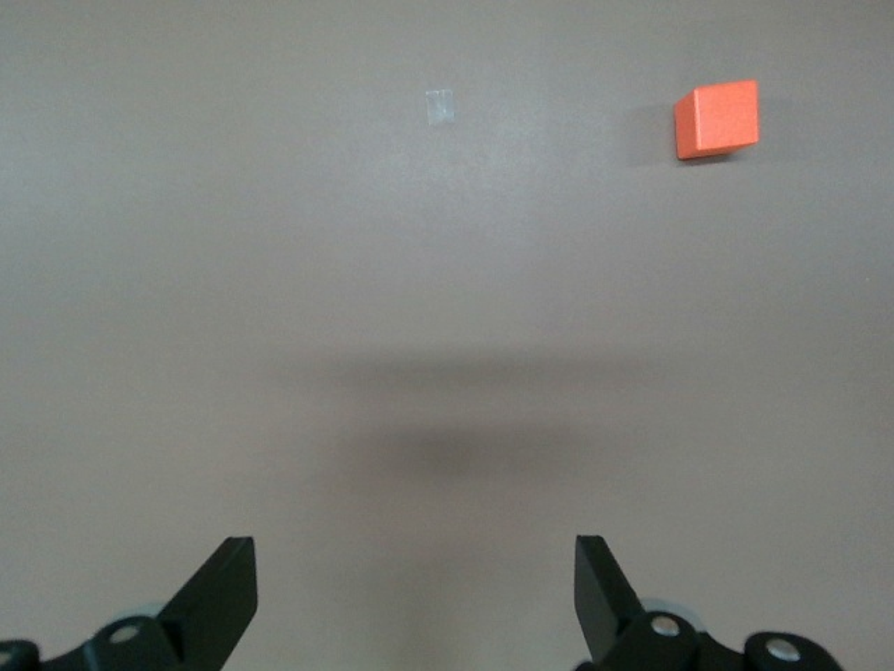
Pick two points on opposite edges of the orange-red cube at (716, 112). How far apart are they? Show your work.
Real size ~ 5.5 cm
Edges: (713, 85), (722, 153)
Size in the image = sqrt((722 - 713)**2 + (153 - 85)**2) = 69 px
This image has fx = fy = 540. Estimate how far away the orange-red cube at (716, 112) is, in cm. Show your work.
Distance from the camera = focal length * real size / size in the image = 540 * 5.5 / 69 = 43.0 cm
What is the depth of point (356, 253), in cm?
52.1
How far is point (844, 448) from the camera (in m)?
0.526
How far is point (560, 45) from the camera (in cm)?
47.9
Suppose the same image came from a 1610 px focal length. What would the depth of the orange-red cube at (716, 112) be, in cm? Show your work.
Distance from the camera = focal length * real size / size in the image = 1610 * 5.5 / 69 = 128.3 cm
